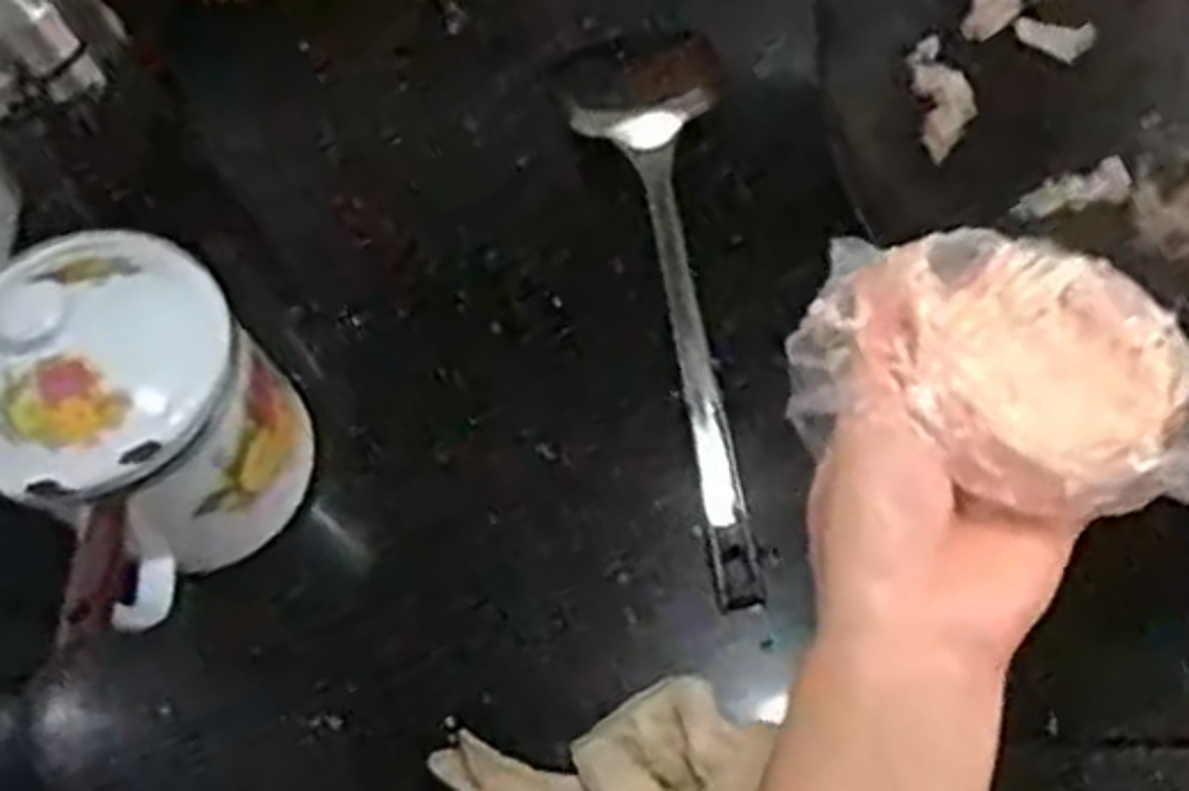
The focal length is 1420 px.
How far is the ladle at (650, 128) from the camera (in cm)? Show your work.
Opposite edges: (587, 48), (761, 607)
True span ≈ 28.7 cm
Apparent span = √((761 - 587)² + (607 - 48)²) = 585 px
Distance = focal length · true span / apparent span = 1420 · 28.7 / 585 = 69.7 cm
